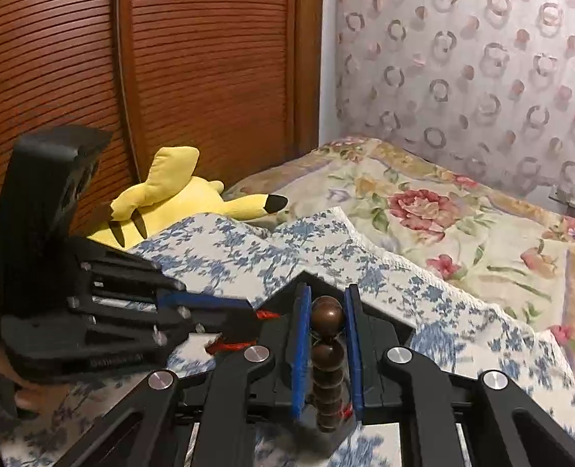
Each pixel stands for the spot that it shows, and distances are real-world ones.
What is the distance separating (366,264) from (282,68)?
89.9 cm

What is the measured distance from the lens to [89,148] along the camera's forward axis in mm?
120

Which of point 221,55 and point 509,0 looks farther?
point 509,0

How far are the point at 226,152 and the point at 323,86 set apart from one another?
4.606ft

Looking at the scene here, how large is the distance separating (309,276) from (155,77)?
2.638 feet

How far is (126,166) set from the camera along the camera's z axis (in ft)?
2.856

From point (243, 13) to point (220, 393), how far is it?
1.169 m

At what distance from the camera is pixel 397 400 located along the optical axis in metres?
0.066

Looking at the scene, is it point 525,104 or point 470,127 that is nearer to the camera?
point 525,104

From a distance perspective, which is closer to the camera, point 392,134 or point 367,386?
point 367,386

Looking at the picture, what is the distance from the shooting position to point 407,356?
0.247 ft

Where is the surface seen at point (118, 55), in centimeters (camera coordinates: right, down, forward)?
(-48.8, -47.5, 66.9)

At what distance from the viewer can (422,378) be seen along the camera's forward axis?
6.7 centimetres

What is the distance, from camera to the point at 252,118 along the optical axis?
1155 mm

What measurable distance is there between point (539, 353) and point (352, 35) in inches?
84.09

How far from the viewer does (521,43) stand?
1.132m

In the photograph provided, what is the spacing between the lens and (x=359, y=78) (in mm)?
1958

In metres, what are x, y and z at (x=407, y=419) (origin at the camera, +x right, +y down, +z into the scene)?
(0.027, 0.045, 0.061)

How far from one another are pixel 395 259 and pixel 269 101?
0.808m

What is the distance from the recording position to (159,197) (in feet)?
2.215

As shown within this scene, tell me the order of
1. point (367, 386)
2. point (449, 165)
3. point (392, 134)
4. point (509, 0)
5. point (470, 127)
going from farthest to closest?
point (392, 134) > point (449, 165) > point (470, 127) > point (509, 0) > point (367, 386)

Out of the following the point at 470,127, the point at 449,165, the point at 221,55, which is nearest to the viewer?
the point at 221,55

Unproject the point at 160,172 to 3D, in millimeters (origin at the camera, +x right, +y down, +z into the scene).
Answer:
(-288, -131, 651)
